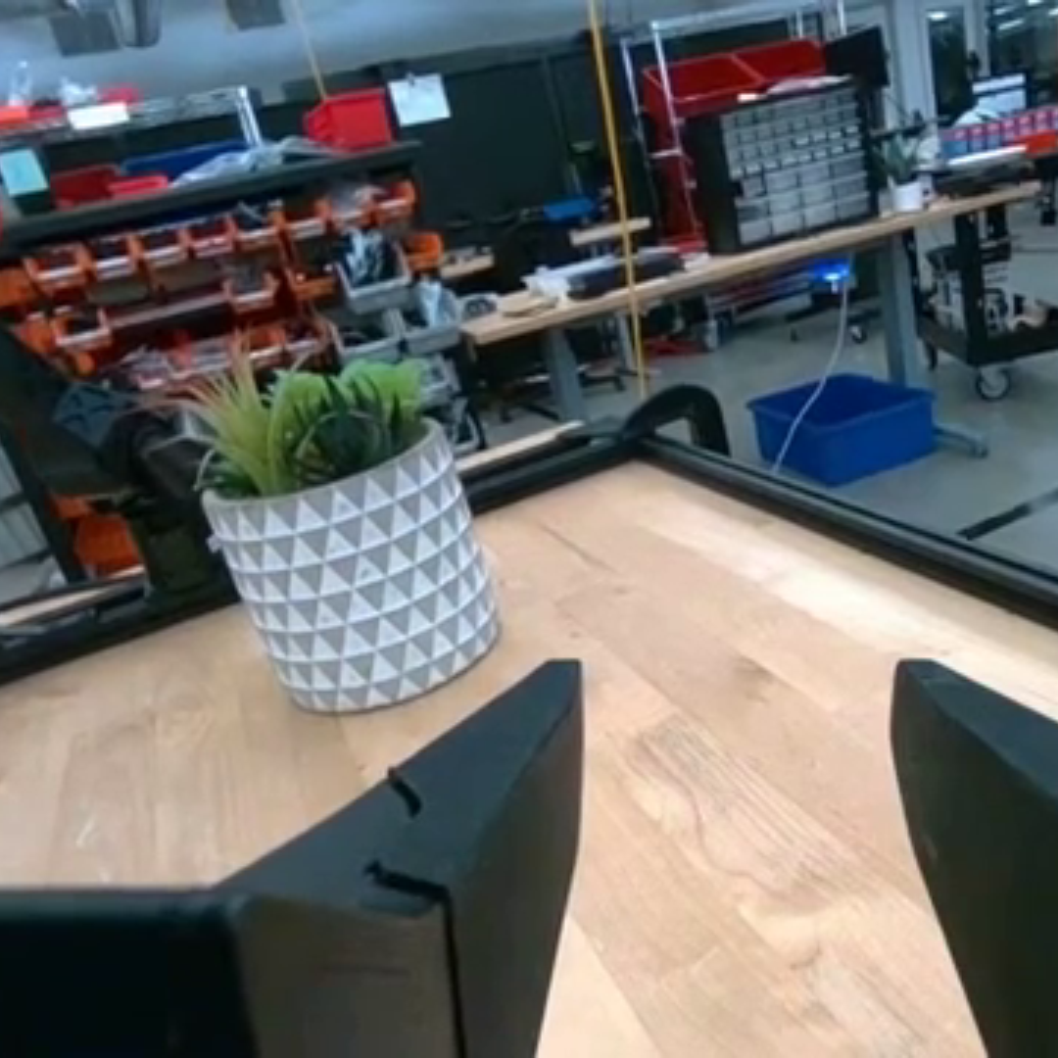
Query: With the camera turning leftward, would whatever is at the centre of the current view leave the shot later or earlier than the potted plant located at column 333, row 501?
A. later
B. earlier
Result: B
Query: If a claw at its widest opening fit the potted plant with no room to spare, could it pick up the basket located at column 862, row 430?
A. no
B. yes
Result: A
Query: For a product photo, which of the potted plant or the basket located at column 862, row 430 would need the bigger light tent?
A. the basket
B. the potted plant
Result: A
Query: Which direction, right or left, would you tug the potted plant to get it farther from the middle of the image?
A. left
B. right
Result: A
